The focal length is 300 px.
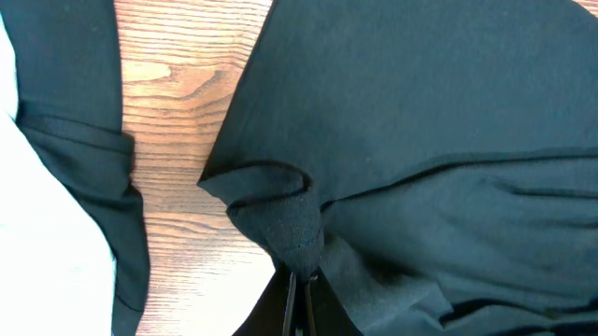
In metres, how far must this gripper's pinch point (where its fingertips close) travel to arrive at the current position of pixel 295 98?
0.177

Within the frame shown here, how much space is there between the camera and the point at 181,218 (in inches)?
10.36

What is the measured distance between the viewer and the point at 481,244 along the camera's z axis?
11.10 inches

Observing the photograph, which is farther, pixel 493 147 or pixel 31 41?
pixel 493 147

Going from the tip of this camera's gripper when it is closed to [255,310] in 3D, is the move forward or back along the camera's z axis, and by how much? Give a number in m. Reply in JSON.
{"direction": "back", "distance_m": 0.032}

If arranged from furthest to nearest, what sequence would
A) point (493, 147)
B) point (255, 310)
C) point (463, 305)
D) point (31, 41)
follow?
1. point (463, 305)
2. point (493, 147)
3. point (31, 41)
4. point (255, 310)

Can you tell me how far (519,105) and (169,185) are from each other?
12.15 inches

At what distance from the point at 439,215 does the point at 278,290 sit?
0.237 metres

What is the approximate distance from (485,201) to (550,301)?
0.138 meters

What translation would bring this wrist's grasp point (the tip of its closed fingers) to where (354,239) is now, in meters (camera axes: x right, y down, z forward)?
(0.050, 0.030, 0.178)

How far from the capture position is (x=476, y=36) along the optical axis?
0.243m

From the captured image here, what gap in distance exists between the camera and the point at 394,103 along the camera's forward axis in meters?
0.251

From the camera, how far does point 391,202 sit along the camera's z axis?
0.262 meters

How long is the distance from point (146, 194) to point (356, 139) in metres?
0.184

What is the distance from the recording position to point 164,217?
26.1 cm

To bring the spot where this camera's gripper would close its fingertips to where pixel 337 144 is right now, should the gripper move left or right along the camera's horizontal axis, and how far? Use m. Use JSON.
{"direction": "right", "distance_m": 0.033}

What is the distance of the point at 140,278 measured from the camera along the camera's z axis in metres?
0.263

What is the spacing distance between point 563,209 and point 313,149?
24.3 centimetres

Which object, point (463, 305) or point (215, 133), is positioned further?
point (463, 305)

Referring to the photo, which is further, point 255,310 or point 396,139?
point 396,139

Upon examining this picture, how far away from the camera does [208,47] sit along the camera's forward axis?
239 millimetres

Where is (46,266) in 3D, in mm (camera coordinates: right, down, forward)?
(-204, 79, 242)

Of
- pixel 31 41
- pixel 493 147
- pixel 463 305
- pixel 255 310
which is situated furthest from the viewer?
pixel 463 305

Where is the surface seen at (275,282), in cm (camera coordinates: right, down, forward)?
(-0.6, 2.9, 7.6)

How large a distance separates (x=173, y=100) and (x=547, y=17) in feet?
1.022

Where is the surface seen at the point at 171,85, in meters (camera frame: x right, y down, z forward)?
(-0.103, -0.067, 0.242)

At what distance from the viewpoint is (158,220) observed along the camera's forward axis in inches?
10.29
